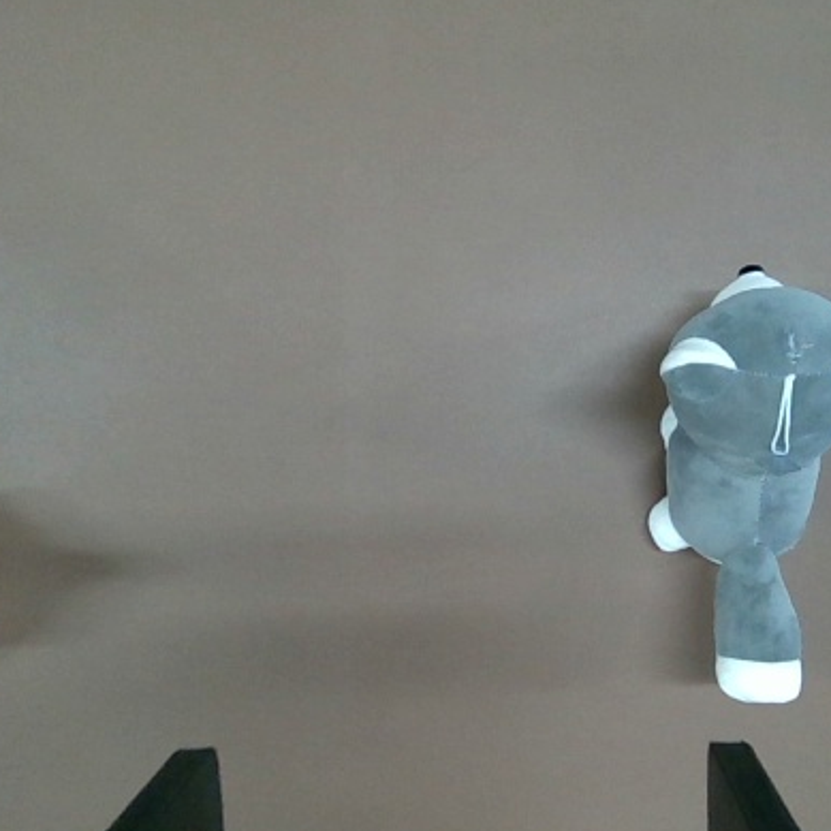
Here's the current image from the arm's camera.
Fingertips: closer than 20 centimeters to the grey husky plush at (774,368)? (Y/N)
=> N
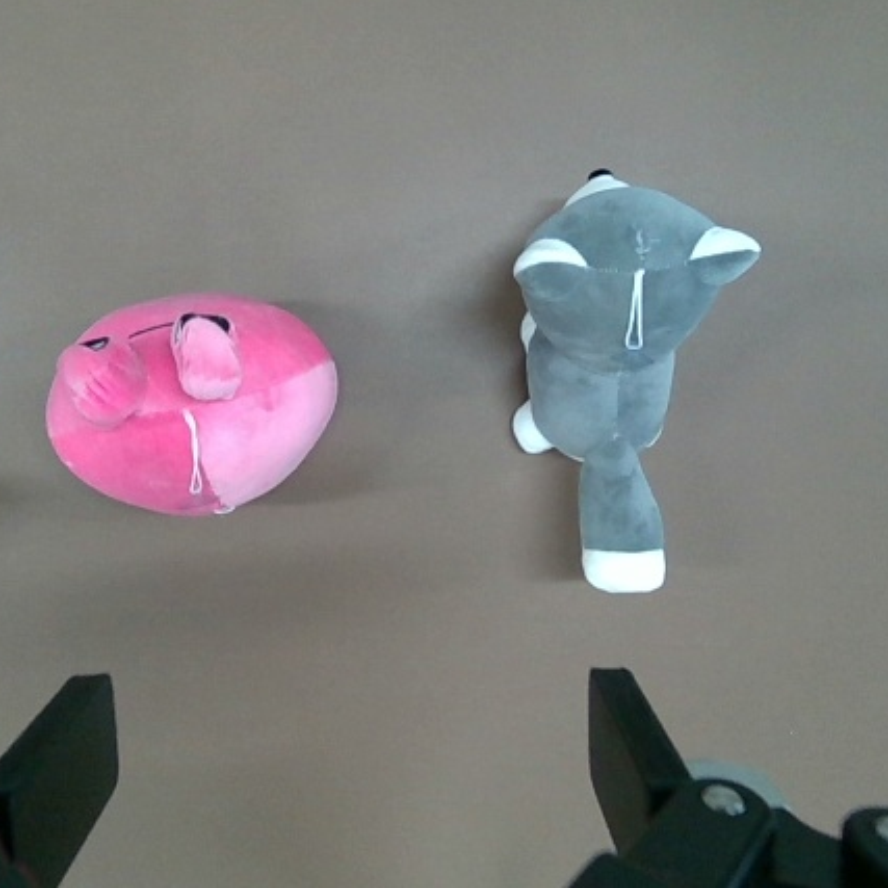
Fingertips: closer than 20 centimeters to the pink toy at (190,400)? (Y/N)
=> N
